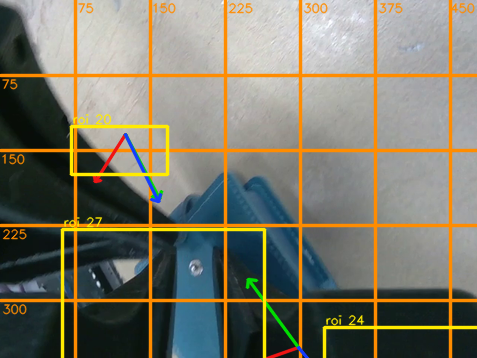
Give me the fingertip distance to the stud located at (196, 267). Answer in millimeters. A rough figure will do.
23 mm
